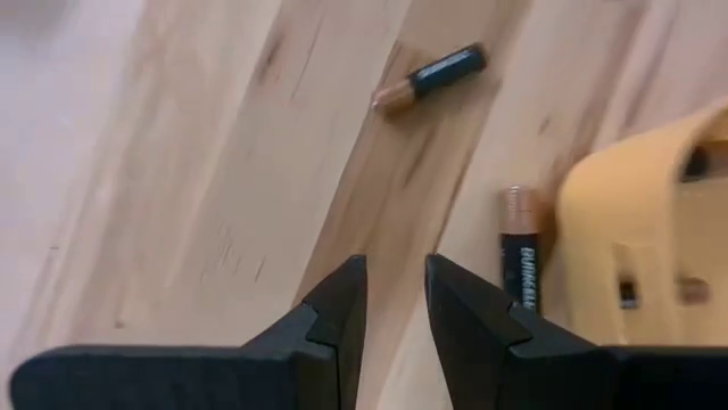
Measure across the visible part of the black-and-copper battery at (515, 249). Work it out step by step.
Actual size ≈ 1.2 cm
Edge pixels: (502, 249), (538, 249)
Size in the image = 538 - 502 = 36 px
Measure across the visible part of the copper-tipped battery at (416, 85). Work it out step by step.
Actual size ≈ 4.4 cm
Edge pixels: (374, 107), (484, 52)
Size in the image = sqrt((484 - 374)^2 + (107 - 52)^2) = 123 px
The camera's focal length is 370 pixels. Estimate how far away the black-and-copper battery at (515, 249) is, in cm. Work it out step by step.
Depth = focal length * actual size / size in the image = 370 * 1.2 / 36 = 12.3 cm
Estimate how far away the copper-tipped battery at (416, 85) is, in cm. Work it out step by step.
Depth = focal length * actual size / size in the image = 370 * 4.4 / 123 = 13.2 cm
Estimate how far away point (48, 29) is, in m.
0.13
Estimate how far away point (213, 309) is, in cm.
13.5
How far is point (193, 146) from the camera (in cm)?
13.3
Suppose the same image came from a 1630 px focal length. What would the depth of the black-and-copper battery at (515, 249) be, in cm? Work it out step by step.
Depth = focal length * actual size / size in the image = 1630 * 1.2 / 36 = 54.3 cm
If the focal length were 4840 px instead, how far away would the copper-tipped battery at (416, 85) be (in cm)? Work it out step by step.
Depth = focal length * actual size / size in the image = 4840 * 4.4 / 123 = 173.1 cm
